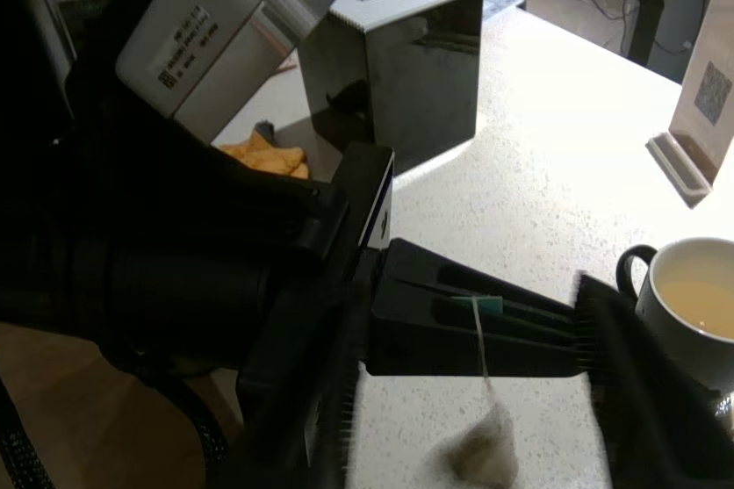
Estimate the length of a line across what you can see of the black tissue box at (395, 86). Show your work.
True size ≈ 18.2 cm
Opposite edges: (305, 86), (477, 86)
Size in pixels = 477 - 305 = 172 px
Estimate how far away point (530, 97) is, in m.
0.68
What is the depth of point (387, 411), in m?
0.40
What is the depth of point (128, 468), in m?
1.27
